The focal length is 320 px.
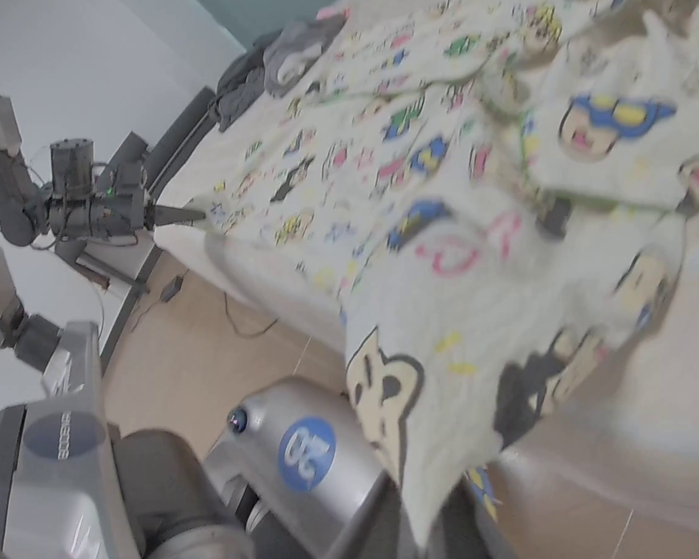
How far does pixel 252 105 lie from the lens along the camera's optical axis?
846 millimetres

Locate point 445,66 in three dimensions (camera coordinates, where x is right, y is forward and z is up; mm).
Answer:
(92, 287, 225)

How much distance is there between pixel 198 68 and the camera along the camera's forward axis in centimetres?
219.4

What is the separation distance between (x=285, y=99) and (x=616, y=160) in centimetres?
65.9

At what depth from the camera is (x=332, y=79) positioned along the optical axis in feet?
1.454

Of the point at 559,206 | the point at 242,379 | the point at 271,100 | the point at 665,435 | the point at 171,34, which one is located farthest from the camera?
the point at 171,34

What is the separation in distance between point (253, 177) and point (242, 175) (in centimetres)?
5.3

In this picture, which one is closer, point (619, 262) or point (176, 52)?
point (619, 262)

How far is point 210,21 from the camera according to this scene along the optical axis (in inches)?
81.38

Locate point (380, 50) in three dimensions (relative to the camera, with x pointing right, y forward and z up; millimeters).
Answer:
(33, 409, 336)

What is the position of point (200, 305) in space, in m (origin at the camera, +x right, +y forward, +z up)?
(-0.797, 1.660, -0.131)

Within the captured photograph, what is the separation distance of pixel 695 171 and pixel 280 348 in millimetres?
1130

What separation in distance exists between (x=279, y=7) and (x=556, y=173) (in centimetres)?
252.2

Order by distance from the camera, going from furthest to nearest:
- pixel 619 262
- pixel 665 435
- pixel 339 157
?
pixel 339 157
pixel 619 262
pixel 665 435

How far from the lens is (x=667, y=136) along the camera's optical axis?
9.4cm

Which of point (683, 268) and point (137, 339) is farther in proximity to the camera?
point (137, 339)

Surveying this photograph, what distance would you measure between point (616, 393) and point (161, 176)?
106.13 inches

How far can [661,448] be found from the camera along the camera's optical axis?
2.86 inches

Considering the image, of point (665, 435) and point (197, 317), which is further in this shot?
point (197, 317)

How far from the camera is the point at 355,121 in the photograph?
316 mm

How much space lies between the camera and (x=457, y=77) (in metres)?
0.230

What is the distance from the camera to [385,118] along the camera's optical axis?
0.921 ft

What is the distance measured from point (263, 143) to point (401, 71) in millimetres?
230
